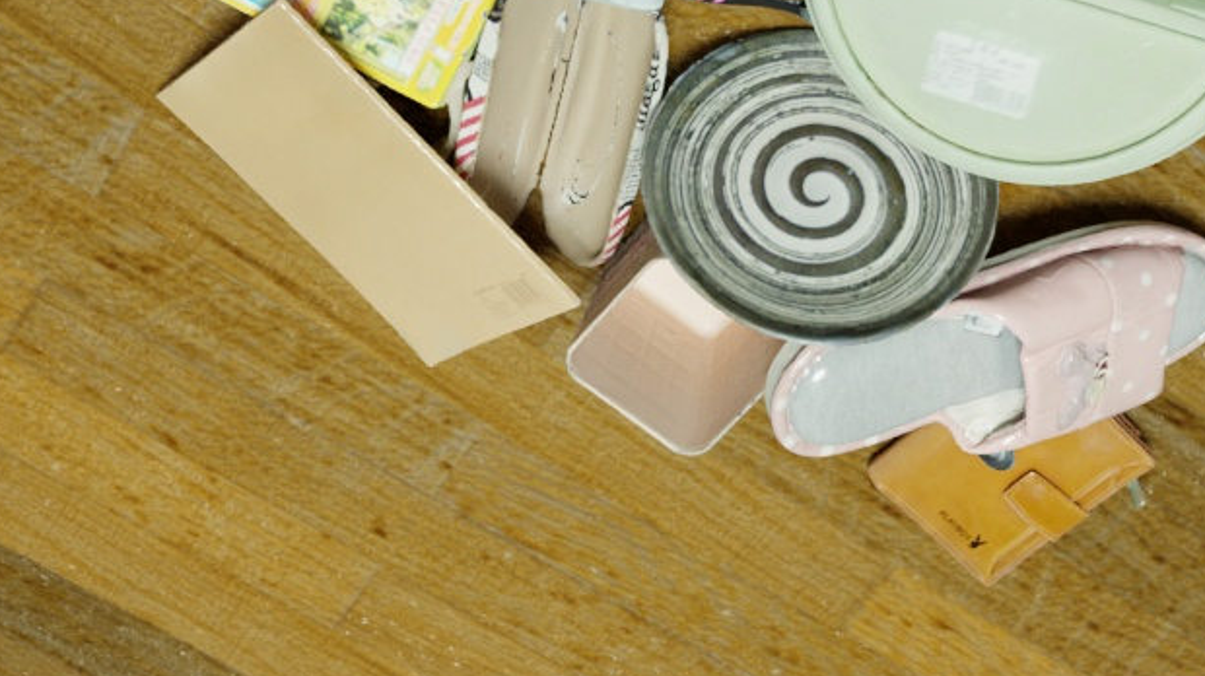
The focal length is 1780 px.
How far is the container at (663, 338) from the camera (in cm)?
93.3
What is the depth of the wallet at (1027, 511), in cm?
102.1
